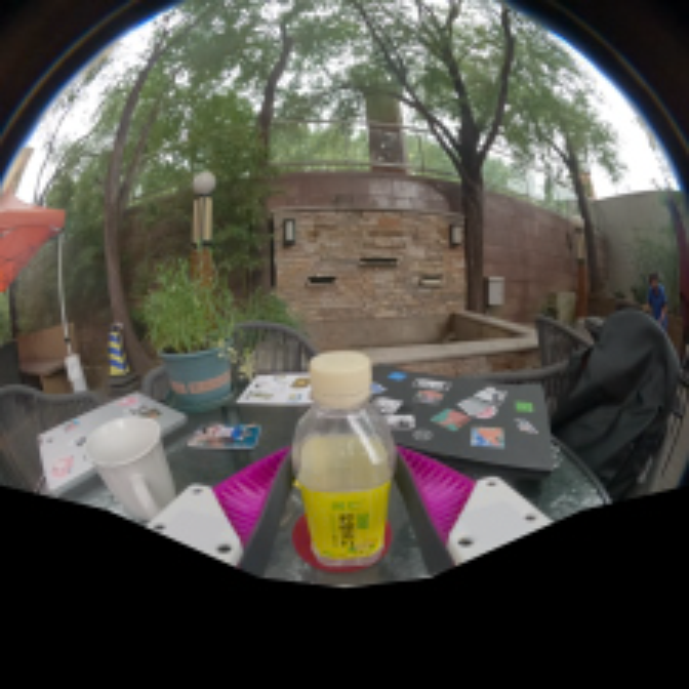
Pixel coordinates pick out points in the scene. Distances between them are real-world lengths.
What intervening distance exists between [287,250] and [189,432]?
3020 mm

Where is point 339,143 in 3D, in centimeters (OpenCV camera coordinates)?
(-8.3, -261.3, 278.8)

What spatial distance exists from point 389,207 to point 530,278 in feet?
8.025

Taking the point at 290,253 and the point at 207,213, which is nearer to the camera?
the point at 207,213

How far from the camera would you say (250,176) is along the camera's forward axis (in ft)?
7.954

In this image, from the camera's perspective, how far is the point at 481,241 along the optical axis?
10.293 feet

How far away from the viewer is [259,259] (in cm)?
290.8

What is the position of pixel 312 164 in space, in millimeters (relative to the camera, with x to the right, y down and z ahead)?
(-431, -2261, 2840)

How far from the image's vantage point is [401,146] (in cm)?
287.7

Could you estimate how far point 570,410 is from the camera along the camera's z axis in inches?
14.54

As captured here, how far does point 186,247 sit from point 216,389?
275.6 centimetres

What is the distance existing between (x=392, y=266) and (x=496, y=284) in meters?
1.560

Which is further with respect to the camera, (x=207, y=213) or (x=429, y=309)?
(x=429, y=309)

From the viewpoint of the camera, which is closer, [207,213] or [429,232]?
[207,213]

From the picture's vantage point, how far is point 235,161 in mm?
2278

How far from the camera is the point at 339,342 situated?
11.331 feet

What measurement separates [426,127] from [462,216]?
4.917 feet

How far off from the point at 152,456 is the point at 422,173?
3.915 metres

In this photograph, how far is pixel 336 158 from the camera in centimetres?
285.1

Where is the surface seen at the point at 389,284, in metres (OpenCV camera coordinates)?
(0.547, -0.747, 3.355)

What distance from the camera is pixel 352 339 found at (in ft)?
11.384
